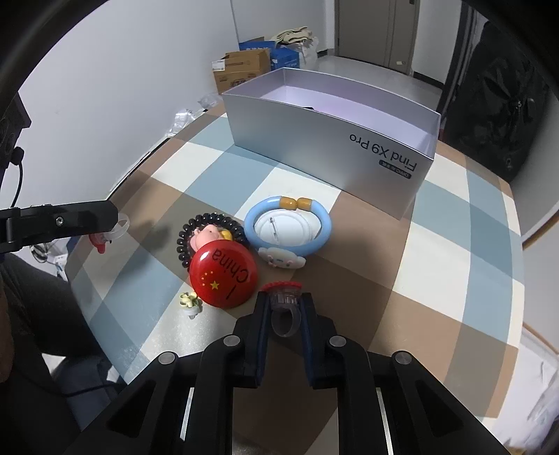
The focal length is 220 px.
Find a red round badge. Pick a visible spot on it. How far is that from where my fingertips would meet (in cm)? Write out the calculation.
Where the fingertips would meet: at (287, 302), depth ≈ 12.9 cm
Red round badge: at (224, 277), depth ≈ 12.4 cm
Forward = object depth − fingertip depth = 12.4 − 12.9 = -0.5 cm
Right of the fingertips ≈ -3.8 cm
Down from the fingertips ≈ -1.6 cm
Total distance = √(forward² + right² + down²) = √((-0.5)² + (-3.8)² + (-1.6)²) = 4.2 cm
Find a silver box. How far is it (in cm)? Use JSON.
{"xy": [365, 139], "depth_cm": 11.9}
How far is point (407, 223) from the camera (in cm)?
15.0
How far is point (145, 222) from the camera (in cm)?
16.9
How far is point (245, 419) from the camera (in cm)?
9.3
